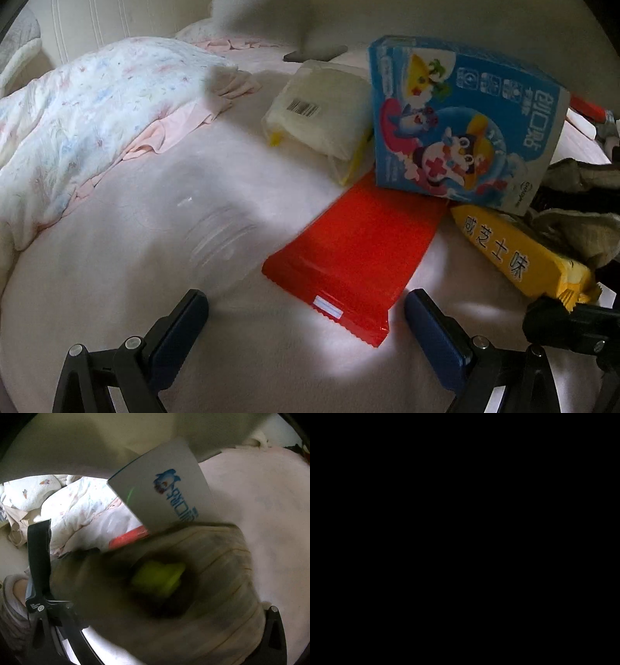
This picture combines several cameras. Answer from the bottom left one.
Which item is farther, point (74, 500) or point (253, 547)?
point (74, 500)

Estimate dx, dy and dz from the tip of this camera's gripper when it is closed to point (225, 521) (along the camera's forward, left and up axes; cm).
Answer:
(0.4, -8.5, 6.7)

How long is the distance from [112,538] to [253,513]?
249mm

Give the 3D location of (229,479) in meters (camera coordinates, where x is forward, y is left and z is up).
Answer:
(0.183, -0.146, 0.133)

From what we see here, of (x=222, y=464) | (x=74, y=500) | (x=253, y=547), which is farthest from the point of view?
(x=74, y=500)

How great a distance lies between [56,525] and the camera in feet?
1.062

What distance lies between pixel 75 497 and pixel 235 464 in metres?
0.595

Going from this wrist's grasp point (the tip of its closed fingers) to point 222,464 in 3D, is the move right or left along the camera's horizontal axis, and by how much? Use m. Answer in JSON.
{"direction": "right", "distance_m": 0.184}

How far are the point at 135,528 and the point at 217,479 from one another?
0.202 m

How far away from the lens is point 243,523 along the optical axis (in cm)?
11.8

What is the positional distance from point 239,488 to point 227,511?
69 mm

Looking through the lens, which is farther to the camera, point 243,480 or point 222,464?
point 222,464

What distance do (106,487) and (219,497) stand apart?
1.186 feet

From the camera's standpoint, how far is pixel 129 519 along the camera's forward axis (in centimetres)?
24.8

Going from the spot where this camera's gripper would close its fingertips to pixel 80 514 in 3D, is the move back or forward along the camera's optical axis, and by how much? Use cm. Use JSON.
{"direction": "forward", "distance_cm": 22.0}

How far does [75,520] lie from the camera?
1.132 ft

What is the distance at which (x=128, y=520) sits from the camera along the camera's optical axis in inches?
9.75

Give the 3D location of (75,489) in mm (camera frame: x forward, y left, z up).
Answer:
(400, 367, 251)

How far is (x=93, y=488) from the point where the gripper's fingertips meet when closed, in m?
0.474

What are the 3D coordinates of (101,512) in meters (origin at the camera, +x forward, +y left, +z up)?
(0.364, 0.190, 0.111)

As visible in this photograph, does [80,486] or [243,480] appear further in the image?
[80,486]

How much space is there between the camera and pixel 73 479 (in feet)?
1.373

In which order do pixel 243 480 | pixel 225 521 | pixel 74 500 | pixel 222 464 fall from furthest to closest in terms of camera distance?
pixel 74 500
pixel 222 464
pixel 243 480
pixel 225 521

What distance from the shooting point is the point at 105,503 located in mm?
350

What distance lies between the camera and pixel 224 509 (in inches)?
5.73

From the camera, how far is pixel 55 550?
0.345 meters

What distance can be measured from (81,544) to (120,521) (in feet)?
0.519
